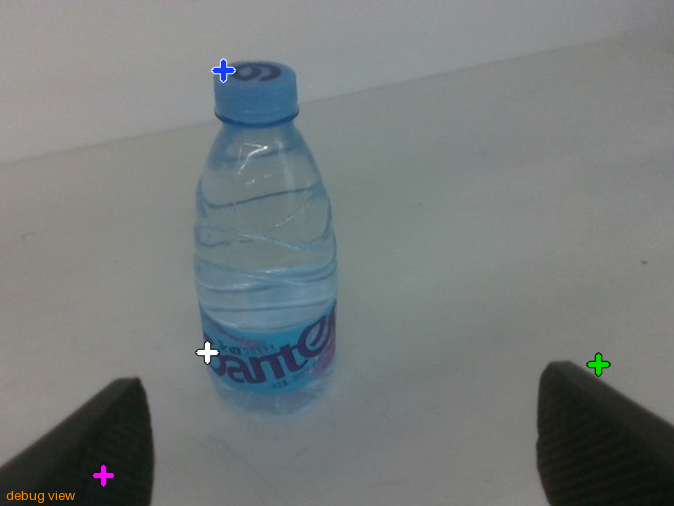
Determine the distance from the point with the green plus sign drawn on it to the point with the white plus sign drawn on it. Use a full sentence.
The Euclidean distance from the point with the green plus sign drawn on it to the point with the white plus sign drawn on it measures 20.7 cm.
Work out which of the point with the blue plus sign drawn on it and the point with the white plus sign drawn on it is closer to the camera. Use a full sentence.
Between the point with the white plus sign drawn on it and the point with the blue plus sign drawn on it, the nearer to the camera turns out to be the point with the blue plus sign drawn on it.
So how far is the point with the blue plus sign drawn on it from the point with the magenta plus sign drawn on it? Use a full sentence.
The real-world distance between the point with the blue plus sign drawn on it and the point with the magenta plus sign drawn on it is approximately 18.6 cm.
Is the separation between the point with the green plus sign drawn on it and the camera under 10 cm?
No
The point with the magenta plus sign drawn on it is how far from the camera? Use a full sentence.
The distance from the camera to the point with the magenta plus sign drawn on it is 9.5 cm.
